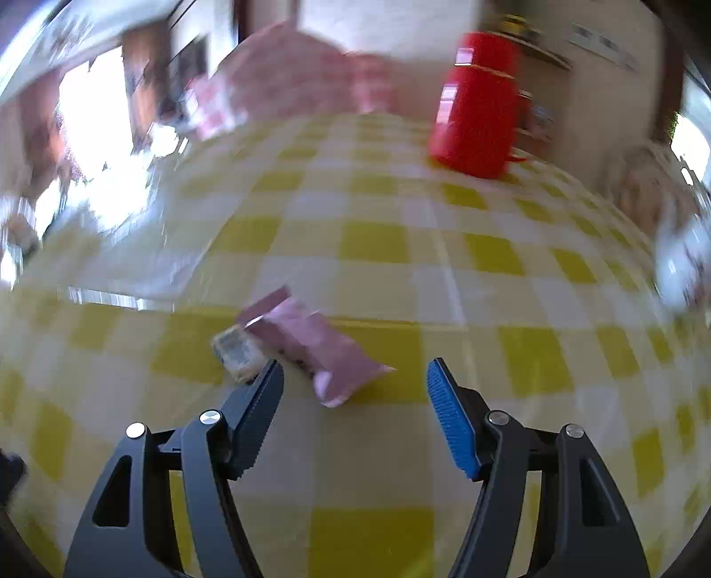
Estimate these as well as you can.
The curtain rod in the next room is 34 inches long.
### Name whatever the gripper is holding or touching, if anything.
Nothing

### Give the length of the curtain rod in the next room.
The curtain rod in the next room is 34 inches long.

### Compute the depth of the pink snack packet at (310, 342) in camera coordinates. Report lengths in centimeters. Round it. Don't use digits.
thirteen centimetres

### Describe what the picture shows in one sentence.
Two black gripper fingers reach over a table with a yellow and white checked cloth, where a pink packet and a small pale item lie in front of a blurry red container.

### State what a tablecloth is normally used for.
Covering and protecting a table

### How much further from the camera does the surface at (407, 114) appear to be than the surface at (191, 340)? Report lengths in centimeters. Round it. Don't use digits.
seventy-eight centimetres

### I want to know how far the small pale packet at (237, 351) is from the camera. Report lengths in centimeters. Round it. Don't use digits.
thirteen centimetres

